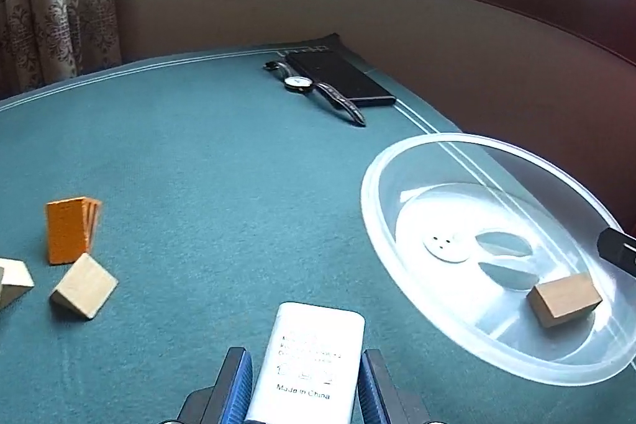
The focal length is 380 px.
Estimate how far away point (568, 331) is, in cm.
20.4
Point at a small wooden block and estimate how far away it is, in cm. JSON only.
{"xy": [568, 298], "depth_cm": 20.5}
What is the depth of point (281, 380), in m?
0.103
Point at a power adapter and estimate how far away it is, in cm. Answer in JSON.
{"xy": [306, 382], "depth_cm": 10.3}
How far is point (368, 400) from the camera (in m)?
0.099
